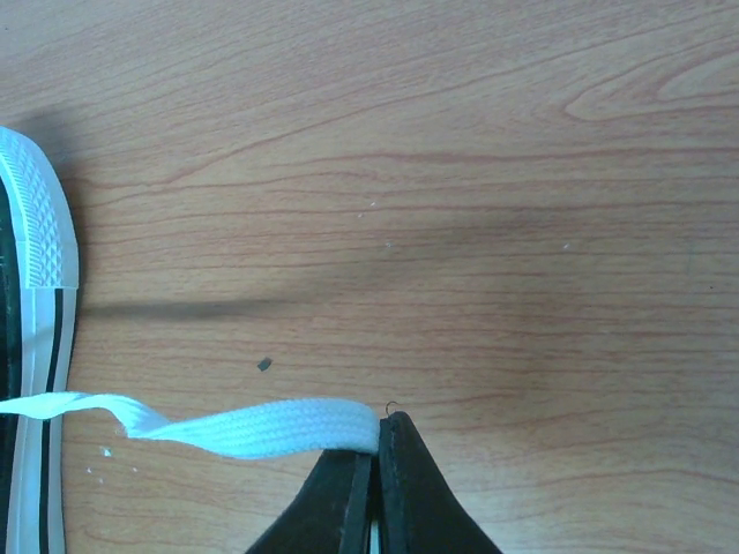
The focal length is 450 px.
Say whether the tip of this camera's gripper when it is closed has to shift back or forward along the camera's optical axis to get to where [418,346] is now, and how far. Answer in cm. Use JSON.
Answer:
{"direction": "forward", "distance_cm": 5.8}

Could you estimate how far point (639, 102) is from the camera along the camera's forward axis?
0.461ft

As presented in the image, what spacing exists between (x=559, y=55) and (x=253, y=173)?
122mm

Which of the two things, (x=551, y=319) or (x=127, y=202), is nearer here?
(x=551, y=319)

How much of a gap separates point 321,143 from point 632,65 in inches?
4.33

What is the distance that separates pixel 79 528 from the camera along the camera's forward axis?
0.630 feet

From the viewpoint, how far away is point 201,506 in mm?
173

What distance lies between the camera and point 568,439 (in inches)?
5.26

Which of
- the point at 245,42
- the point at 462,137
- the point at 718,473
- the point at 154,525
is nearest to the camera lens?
the point at 718,473

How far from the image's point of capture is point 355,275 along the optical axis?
0.17 m

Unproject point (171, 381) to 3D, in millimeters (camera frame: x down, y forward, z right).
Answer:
(44, 187, -82)

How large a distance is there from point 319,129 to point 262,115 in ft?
0.10

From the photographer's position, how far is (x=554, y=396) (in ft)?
0.45

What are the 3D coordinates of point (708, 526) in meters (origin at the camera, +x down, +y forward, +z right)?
(0.067, 0.119, 0.090)

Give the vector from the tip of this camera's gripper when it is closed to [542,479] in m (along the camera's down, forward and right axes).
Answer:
(0.027, 0.039, 0.050)

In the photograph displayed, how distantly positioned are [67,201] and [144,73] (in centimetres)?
7.5

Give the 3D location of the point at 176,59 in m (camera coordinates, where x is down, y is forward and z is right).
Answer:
(-0.104, 0.214, -0.093)

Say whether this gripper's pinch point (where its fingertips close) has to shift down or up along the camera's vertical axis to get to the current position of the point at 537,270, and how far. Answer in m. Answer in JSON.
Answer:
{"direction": "up", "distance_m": 0.036}

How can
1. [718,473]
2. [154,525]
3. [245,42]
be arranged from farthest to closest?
[245,42] → [154,525] → [718,473]

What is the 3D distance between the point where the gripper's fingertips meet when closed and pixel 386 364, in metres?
0.06

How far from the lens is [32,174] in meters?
0.20

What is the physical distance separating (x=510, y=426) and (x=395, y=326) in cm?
4.9

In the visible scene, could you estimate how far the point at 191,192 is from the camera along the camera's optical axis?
19.8 centimetres

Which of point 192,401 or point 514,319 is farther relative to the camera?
point 192,401

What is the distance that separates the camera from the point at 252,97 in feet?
0.64

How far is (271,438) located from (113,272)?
163 millimetres

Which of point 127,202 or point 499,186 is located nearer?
point 499,186
